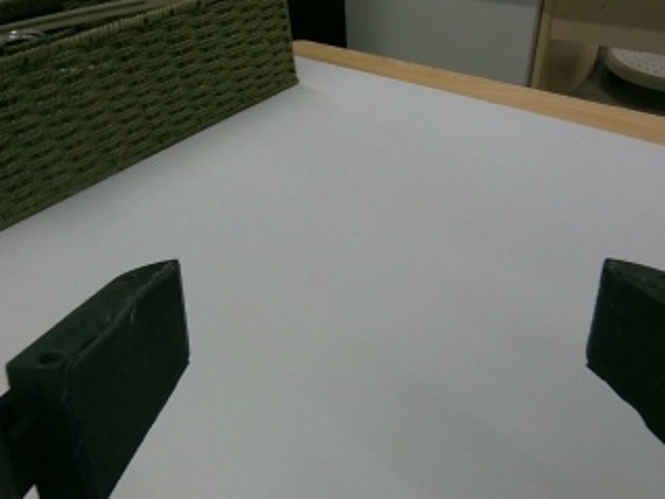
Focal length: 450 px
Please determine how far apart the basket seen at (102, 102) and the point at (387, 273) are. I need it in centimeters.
About 29.8 centimeters.
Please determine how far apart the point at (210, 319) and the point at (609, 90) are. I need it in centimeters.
About 192.4 centimeters.
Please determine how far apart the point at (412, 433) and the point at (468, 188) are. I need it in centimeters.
About 20.6 centimeters.
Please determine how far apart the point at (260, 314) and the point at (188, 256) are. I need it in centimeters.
About 8.7 centimeters.
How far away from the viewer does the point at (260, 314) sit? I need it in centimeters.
Estimated at 28.3 centimeters.
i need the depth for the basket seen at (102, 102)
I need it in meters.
Somewhere near 0.402 meters.
